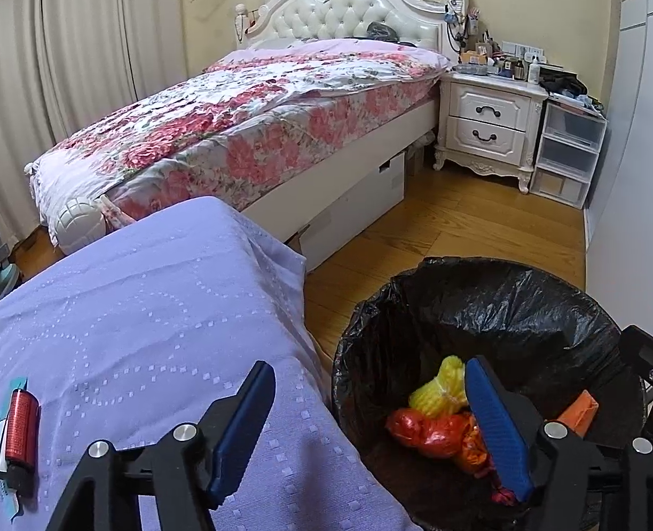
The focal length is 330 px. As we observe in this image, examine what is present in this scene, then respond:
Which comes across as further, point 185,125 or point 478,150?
point 478,150

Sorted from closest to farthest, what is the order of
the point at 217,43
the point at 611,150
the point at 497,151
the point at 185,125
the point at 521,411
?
the point at 521,411, the point at 185,125, the point at 611,150, the point at 497,151, the point at 217,43

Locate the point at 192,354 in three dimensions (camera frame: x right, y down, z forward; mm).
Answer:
(-77, 49, 171)

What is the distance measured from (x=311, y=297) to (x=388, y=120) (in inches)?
28.61

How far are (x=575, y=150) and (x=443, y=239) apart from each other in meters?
0.890

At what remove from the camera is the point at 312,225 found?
1066 millimetres

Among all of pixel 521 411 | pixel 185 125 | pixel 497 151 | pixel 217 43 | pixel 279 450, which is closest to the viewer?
pixel 521 411

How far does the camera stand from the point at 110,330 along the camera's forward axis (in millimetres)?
193

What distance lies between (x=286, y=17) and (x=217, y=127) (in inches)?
81.32

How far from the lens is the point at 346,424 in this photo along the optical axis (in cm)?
20.4

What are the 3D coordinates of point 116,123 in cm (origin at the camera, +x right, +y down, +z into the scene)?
(-84.4, -56.0, 100.4)

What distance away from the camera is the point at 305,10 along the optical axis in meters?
1.843

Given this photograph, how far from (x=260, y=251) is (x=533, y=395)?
0.310 metres

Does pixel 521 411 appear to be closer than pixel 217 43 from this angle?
Yes

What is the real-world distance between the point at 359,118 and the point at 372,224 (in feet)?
1.603

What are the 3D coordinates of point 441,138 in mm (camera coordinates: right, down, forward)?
(590, -686, 1571)

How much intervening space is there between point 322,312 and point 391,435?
2.516 feet

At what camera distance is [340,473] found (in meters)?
0.115

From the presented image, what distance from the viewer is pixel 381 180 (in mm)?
1291

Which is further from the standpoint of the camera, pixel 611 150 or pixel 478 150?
pixel 478 150

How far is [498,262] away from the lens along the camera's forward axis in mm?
304

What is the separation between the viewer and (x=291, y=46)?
1.834 meters

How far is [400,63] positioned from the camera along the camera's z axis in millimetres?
1159
